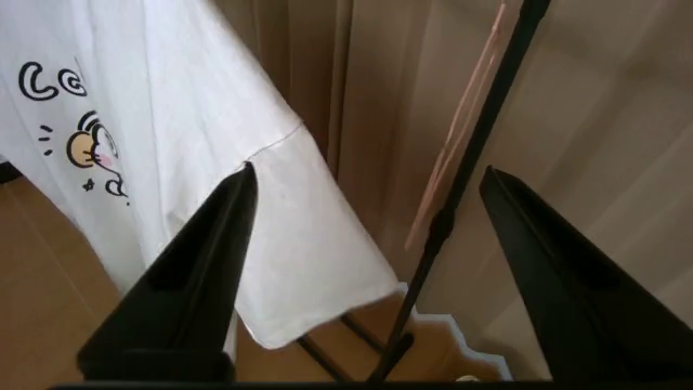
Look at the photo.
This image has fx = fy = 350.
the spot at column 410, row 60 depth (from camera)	785 mm
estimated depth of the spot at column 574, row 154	672 mm
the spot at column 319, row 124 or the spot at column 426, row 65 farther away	The spot at column 319, row 124
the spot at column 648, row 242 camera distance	656 mm
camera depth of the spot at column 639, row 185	610 mm
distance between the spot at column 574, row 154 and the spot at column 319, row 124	703 mm
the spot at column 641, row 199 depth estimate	622 mm
